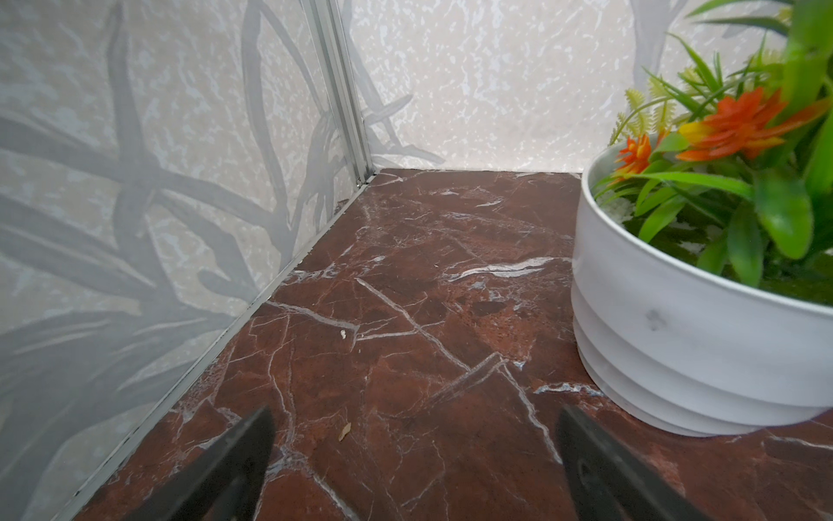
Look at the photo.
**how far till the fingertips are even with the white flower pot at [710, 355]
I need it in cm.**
1.5 cm

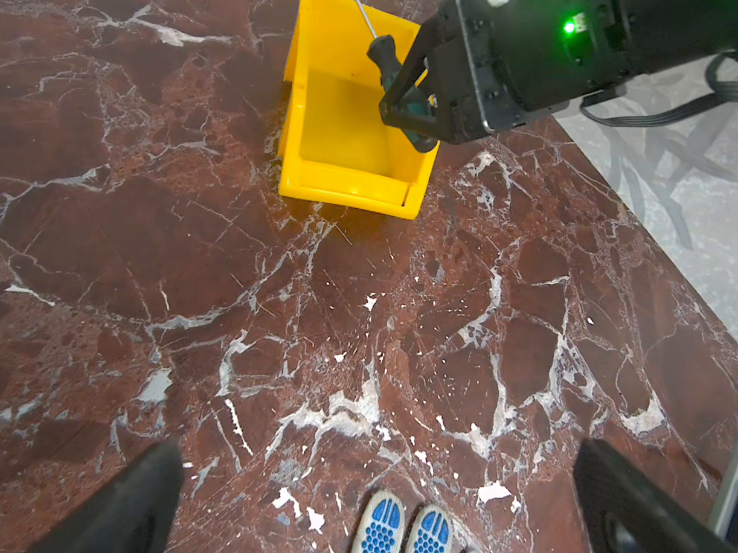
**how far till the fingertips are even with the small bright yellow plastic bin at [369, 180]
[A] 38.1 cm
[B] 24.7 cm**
B

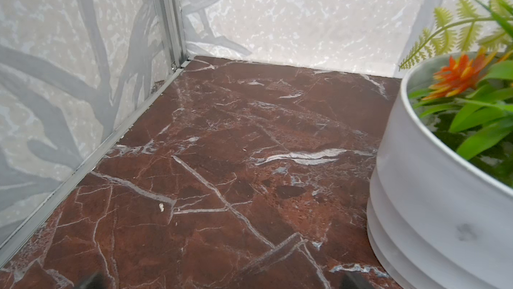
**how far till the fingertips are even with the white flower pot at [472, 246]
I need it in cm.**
1.1 cm

